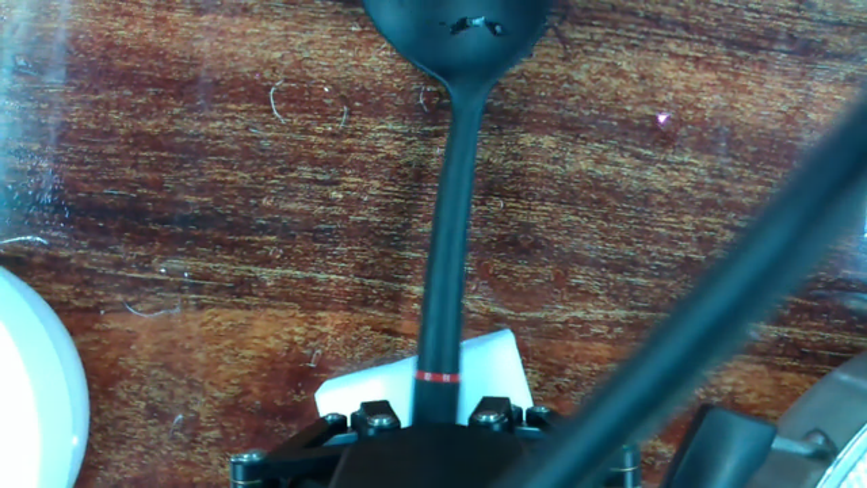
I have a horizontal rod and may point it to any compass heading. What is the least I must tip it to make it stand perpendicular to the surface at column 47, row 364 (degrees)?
Roughly 1 degree
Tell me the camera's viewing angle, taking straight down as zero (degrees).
Roughly 1 degree
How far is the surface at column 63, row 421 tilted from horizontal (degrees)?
Roughly 85 degrees
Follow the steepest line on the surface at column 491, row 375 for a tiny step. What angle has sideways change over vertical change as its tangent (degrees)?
Roughly 82 degrees
